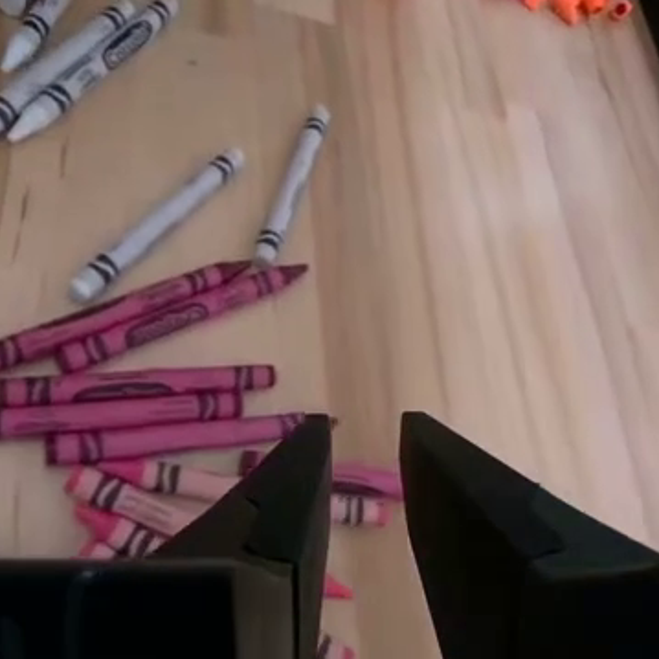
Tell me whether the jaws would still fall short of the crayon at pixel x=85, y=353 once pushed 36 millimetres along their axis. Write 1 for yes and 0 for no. 1
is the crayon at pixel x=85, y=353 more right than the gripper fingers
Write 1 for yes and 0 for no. 0
